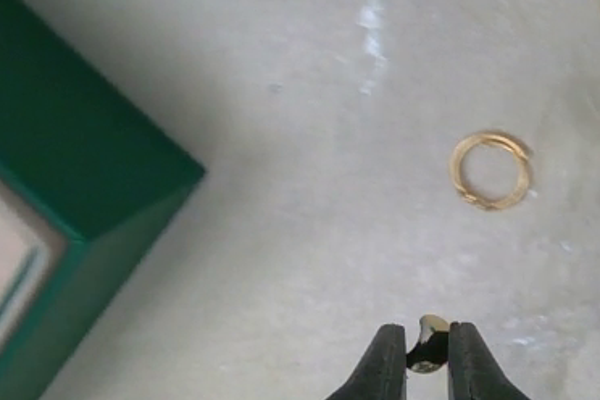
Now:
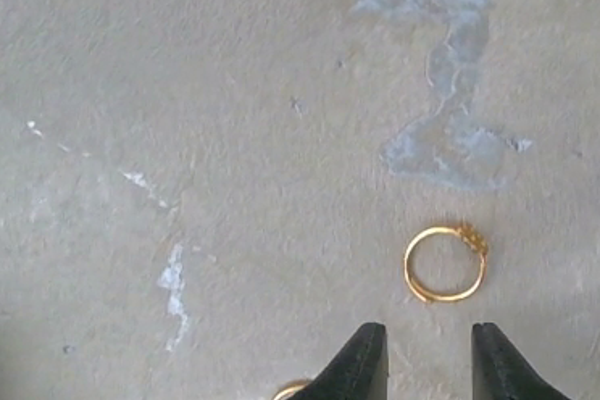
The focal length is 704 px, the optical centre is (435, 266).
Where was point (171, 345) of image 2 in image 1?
[367, 88]
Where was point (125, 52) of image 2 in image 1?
out of view
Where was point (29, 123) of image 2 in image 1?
out of view
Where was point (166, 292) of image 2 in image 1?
[365, 32]
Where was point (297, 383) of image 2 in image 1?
[485, 132]
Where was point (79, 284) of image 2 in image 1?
[287, 22]
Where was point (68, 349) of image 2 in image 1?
[275, 88]
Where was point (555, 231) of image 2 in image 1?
out of view
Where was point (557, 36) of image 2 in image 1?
out of view
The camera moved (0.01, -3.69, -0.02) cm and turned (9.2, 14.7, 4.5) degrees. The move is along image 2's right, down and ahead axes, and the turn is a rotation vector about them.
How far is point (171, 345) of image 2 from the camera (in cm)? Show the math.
Same point in image 1: (367, 88)
Lens distortion: small
Corrected for the turn = (367, 88) rotated by (-9.2, -14.7, -4.5) degrees = (170, 211)
Disparity in y = 211 - 345 = -134 px
Pixels from centre = 211 - 266 = -55 px
Depth = (focal length · move down - pixels from centre · move ahead) / disparity = (704 · (-3.69) - (-55) · (-0.02)) / (-134) = (-2597.76 - 1.1) / (-134) = -2598.86 / (-134) = 19.4 cm
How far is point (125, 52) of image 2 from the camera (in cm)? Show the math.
Same point in image 1: out of view, so can't triangulate
Depth ≈ 17.1 cm
